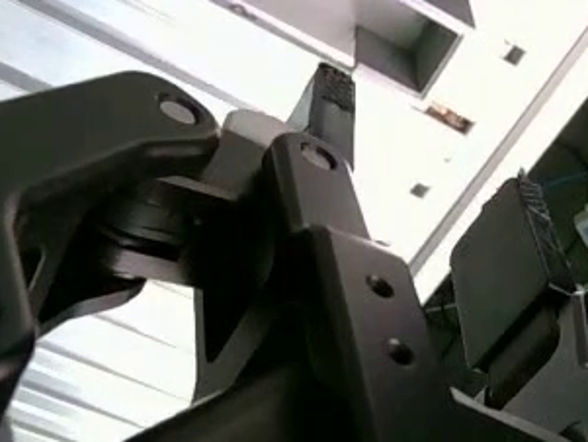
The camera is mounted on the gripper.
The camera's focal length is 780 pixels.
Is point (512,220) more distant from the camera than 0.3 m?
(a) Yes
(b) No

b

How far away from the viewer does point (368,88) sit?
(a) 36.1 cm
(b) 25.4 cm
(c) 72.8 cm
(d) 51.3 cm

a

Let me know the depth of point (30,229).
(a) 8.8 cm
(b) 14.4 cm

a

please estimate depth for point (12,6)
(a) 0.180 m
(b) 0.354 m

b

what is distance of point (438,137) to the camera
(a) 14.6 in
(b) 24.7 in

a

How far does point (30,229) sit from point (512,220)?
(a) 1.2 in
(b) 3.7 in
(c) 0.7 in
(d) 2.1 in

b

